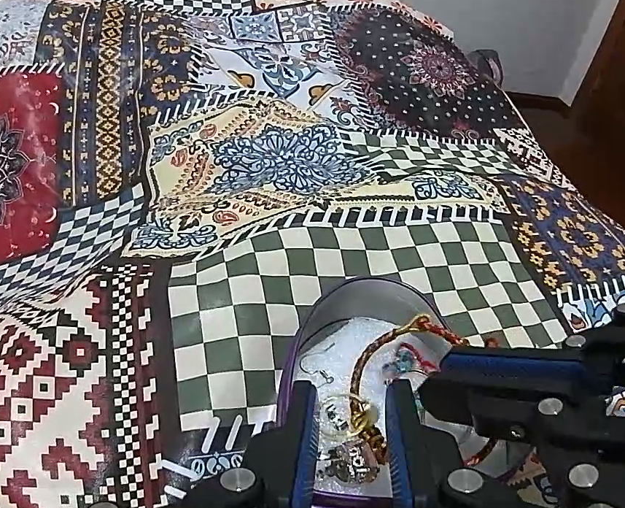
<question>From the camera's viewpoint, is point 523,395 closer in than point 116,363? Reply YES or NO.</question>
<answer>YES</answer>
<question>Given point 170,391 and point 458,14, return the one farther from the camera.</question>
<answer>point 458,14</answer>
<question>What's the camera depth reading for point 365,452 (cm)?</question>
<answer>13.8</answer>
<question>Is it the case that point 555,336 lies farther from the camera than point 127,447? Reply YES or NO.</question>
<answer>YES</answer>
